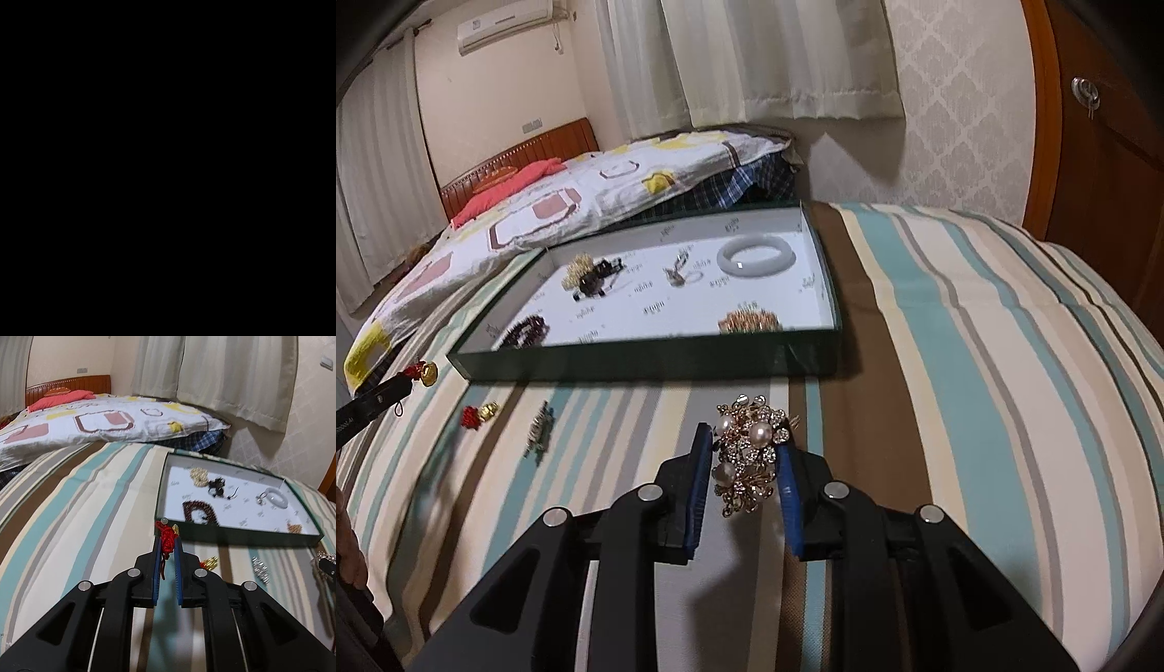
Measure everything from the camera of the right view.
Q1. Please report the distance between the lens and the spot at (601, 478). Reply in plain English.
A1. About 145mm.

Q2. What's the extra depth of the spot at (503, 190) beyond the spot at (654, 89)? Reply in plain English.
A2. 496mm.

Q3. What's the distance to the silver rhinestone brooch @ (538, 432) from the camera position? Reply in plain English.
A3. That's 161mm.

Q4. Find which of the spot at (596, 384) and the spot at (821, 397) lies farther from the camera. Reply in plain English.
A4. The spot at (596, 384) is deeper.

Q5. Which lies at the greater depth: the spot at (562, 306) or the spot at (798, 155)? Reply in plain English.
A5. The spot at (798, 155) is further away.

